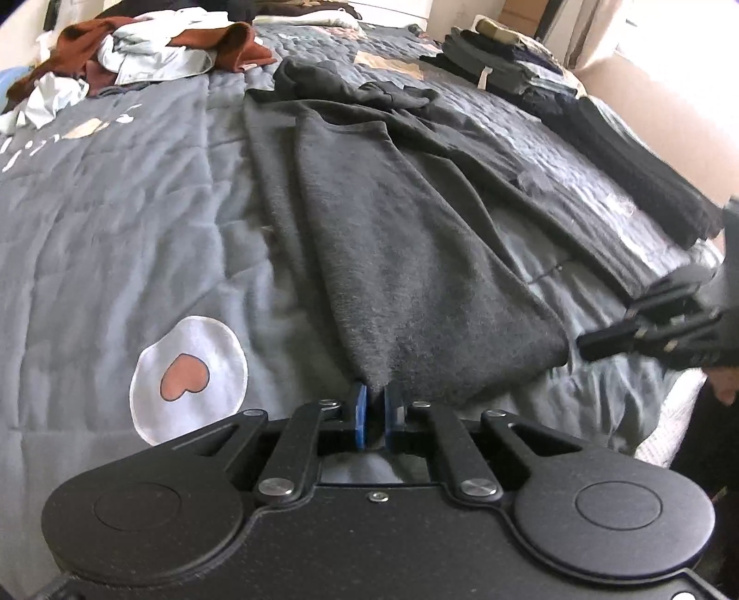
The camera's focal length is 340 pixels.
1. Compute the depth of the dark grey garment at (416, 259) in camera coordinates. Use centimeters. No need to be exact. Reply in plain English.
The depth is 23cm.
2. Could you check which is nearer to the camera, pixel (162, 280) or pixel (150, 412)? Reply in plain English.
Pixel (150, 412), I think.
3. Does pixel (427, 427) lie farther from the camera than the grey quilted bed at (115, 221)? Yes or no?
No
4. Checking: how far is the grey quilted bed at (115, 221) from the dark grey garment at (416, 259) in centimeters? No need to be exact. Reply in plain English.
That's roughly 22cm.
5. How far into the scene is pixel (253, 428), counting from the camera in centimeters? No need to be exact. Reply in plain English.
Maybe 8cm.
